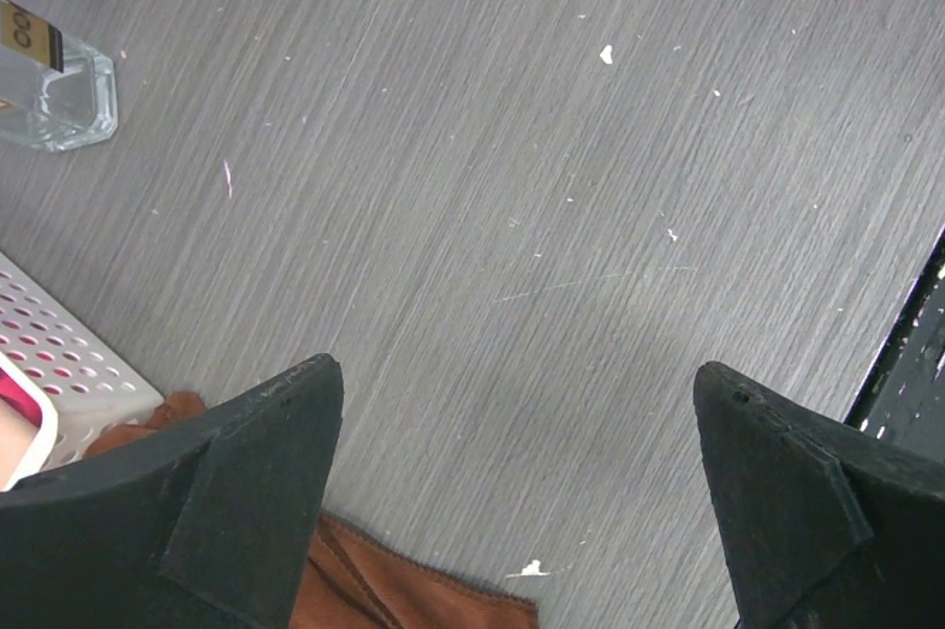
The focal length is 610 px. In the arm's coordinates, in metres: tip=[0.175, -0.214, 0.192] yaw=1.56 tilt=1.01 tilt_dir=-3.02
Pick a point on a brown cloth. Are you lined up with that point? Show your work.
Brown cloth: at (369, 590)
Going straight down, the gripper lands at: (592, 369)
Error right in the picture: about -0.117 m
Error up in the picture: about -0.115 m
Picture right, in the arm's axes = (cos(yaw), sin(yaw)) = (cos(1.56), sin(1.56)) = (0.011, 1.000)
Picture up, in the arm's axes = (-sin(yaw), cos(yaw)) = (-1.000, 0.011)
Move = error right * picture right + error up * picture up = -0.117 * (0.011, 1.000) + (-0.115) * (-1.000, 0.011) = (0.114, -0.118) m
Goal = tip + move = (0.175, -0.214) + (0.114, -0.118) = (0.289, -0.332) m
Length of the move = sqrt(0.114^2 + (-0.118)^2) = 0.164 m
Lined up (within 0.02 m)? 0.164 >= 0.02, so no
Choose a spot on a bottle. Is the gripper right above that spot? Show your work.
Bottle: at (20, 84)
Going straight down, the gripper lands at: (592, 369)
Error right in the picture: about -0.314 m
Error up in the picture: about 0.160 m
Picture right, in the arm's axes = (cos(yaw), sin(yaw)) = (cos(1.56), sin(1.56)) = (0.011, 1.000)
Picture up, in the arm's axes = (-sin(yaw), cos(yaw)) = (-1.000, 0.011)
Move = error right * picture right + error up * picture up = -0.314 * (0.011, 1.000) + 0.160 * (-1.000, 0.011) = (-0.163, -0.312) m
Goal = tip + move = (0.175, -0.214) + (-0.163, -0.312) = (0.012, -0.526) m
Length of the move = sqrt((-0.163)^2 + (-0.312)^2) = 0.352 m
Lined up (within 0.02 m)? 0.352 >= 0.02, so no
